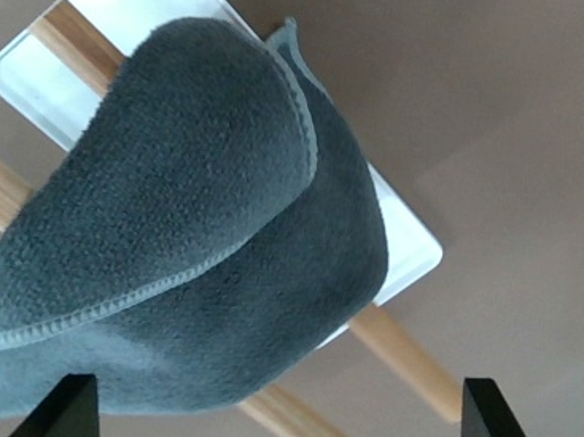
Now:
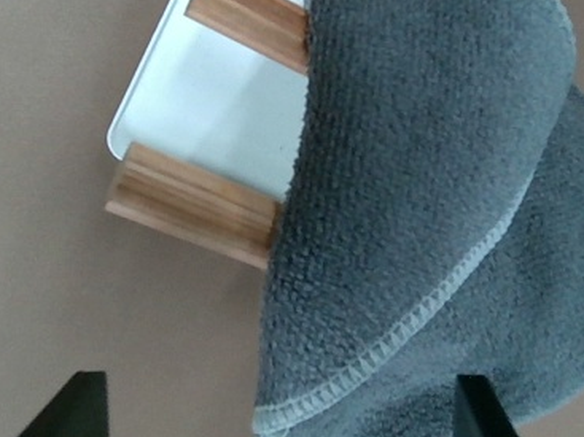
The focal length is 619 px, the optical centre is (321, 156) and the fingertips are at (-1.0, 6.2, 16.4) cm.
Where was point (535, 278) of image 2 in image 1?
[211, 317]
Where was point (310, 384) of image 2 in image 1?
[1, 328]
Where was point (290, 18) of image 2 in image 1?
[106, 63]
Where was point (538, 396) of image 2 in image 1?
[181, 399]
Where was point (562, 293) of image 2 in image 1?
[228, 335]
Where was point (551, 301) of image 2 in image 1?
[216, 337]
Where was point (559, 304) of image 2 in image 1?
[221, 342]
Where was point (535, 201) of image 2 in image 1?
[241, 262]
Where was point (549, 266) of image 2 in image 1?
[227, 313]
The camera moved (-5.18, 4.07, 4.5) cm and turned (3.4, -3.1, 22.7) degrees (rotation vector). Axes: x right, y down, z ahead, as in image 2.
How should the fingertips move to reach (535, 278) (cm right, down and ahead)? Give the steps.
Same point in image 1: (211, 317)
Lens distortion: small
With the camera's turn undone = (211, 317) rotated by (-3.4, 3.1, -22.7) degrees = (321, 379)
Parallax in x = 321 - 535 = -214 px
Pixels from centre = 321 - 321 = 0 px
Depth = (focal length × move right - pixels from centre × move ahead) / parallax = (619 × (-5.18) - 0 × 4.5) / (-214) = (-3206.42 - 0) / (-214) = -3206.42 / (-214) = 15.0 cm
Right of the camera = (x - centre x) × depth / focal length = (535 - 321) × 15.0 / 619 = 5.2 cm
Down from the camera = (y - centre y) × depth / focal length = (278 - 156) × 15.0 / 619 = 3.0 cm
From the fingertips = (right, down, depth) - fingertips = (5.2, 3.0, 15.0) - (-1.0, 6.2, 16.4) = (6.2, -3.2, -1.4) cm
Between the fingers? no
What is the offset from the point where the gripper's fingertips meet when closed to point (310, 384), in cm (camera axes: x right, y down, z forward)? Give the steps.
Same point in image 1: (1, 328)
Lens distortion: small
With the camera's turn undone = (1, 328) rotated by (-3.4, 3.1, -22.7) degrees = (132, 468)
Parallax in x = 132 - 310 = -178 px
Pixels from centre = 132 - 321 = -189 px
Depth = (focal length × move right - pixels from centre × move ahead) / parallax = (619 × (-5.18) - (-189) × 4.5) / (-178) = (-3206.42 - (-850.5)) / (-178) = -2355.92 / (-178) = 13.2 cm
Right of the camera = (x - centre x) × depth / focal length = (310 - 321) × 13.2 / 619 = -0.2 cm
Down from the camera = (y - centre y) × depth / focal length = (384 - 156) × 13.2 / 619 = 4.9 cm
From the fingertips = (right, down, depth) - fingertips = (-0.2, 4.9, 13.2) - (-1.0, 6.2, 16.4) = (0.8, -1.3, -3.2) cm
Between the fingers? maybe
